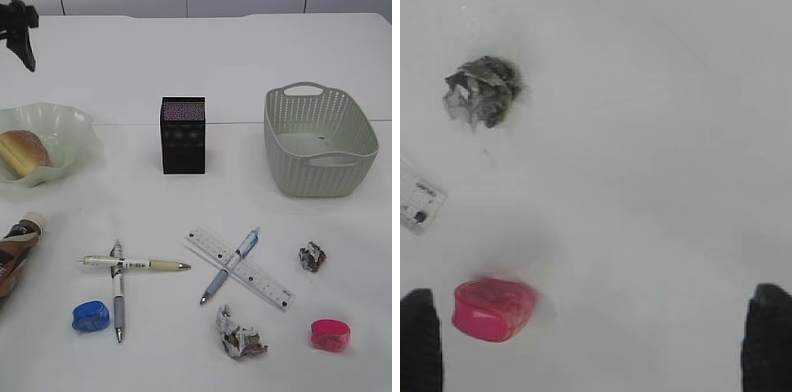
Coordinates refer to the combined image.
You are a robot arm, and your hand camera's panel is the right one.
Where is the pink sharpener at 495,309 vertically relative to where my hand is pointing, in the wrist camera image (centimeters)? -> Looks like 10.3 cm down.
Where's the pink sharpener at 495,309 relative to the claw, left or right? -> Left, judging by the image.
